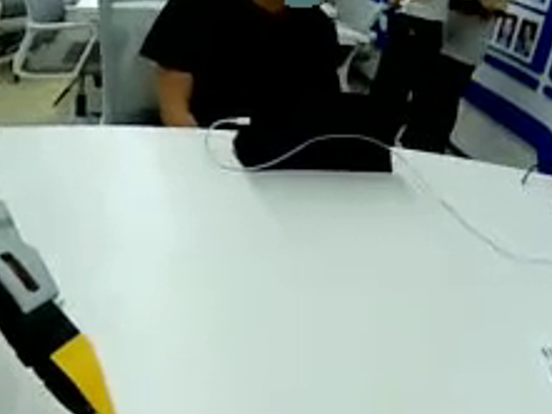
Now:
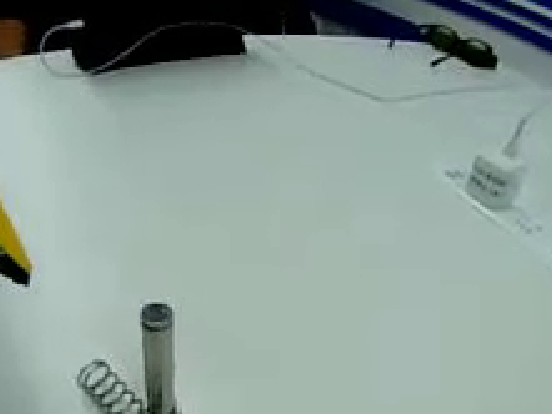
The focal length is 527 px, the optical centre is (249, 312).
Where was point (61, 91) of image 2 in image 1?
[214, 182]
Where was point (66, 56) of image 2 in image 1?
[228, 141]
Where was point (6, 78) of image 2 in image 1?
[167, 153]
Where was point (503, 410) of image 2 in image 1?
out of view
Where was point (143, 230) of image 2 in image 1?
[278, 370]
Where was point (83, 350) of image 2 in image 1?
out of view
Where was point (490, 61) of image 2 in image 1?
out of view
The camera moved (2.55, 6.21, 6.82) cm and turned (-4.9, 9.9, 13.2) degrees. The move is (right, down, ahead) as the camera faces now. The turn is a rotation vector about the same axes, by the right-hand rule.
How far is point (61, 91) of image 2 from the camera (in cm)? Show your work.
Match in image 1: (214, 182)
Lens distortion: too large to triangulate
Depth ~ 50.0 cm
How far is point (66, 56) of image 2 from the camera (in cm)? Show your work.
Match in image 1: (228, 141)
Lens distortion: too large to triangulate
Depth ~ 61.1 cm
